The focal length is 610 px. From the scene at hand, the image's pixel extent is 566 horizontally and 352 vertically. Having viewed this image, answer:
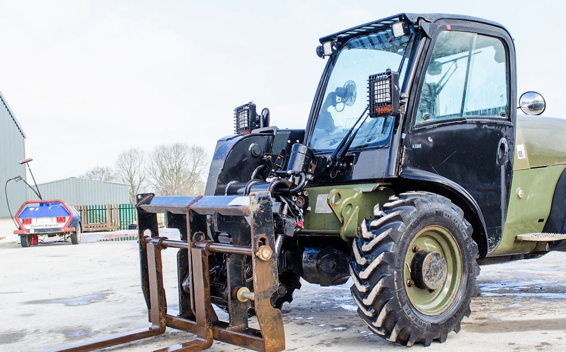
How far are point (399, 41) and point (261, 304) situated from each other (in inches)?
104

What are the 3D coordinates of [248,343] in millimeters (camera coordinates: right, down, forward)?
(-243, 1166, 4211)

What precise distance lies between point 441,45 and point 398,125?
91cm

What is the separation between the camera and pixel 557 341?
4.54 metres

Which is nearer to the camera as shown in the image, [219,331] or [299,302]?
[219,331]

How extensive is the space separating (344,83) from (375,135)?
0.86 meters

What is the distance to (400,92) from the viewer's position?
477cm

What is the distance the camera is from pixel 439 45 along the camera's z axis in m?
5.20

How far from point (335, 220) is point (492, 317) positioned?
189cm

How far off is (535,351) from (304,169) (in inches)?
92.0

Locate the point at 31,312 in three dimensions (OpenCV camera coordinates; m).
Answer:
(-2.84, 1.55, 6.98)

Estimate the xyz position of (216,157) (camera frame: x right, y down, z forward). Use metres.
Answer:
(-0.64, -0.17, 5.85)

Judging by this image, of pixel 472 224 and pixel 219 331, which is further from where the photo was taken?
pixel 472 224

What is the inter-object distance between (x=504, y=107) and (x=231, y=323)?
3.32 meters

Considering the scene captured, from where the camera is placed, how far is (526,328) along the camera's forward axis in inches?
198

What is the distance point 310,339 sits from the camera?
16.2 ft

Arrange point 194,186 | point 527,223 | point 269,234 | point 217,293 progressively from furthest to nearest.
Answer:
point 194,186, point 527,223, point 217,293, point 269,234

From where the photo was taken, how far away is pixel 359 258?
14.5ft

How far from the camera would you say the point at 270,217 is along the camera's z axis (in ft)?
13.8

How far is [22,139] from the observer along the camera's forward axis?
34763 millimetres

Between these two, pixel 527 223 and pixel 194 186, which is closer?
pixel 527 223

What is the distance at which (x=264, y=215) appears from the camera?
4.17m

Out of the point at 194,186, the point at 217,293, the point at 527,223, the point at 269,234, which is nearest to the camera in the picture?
the point at 269,234
